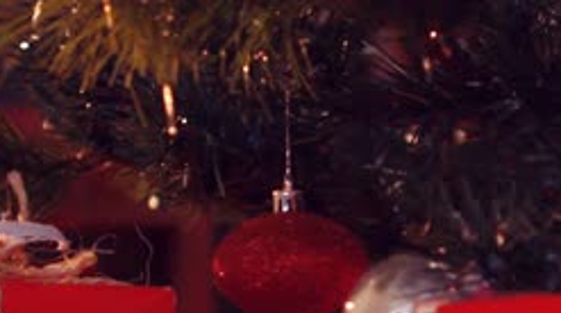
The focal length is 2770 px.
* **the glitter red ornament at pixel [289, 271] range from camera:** 4 feet
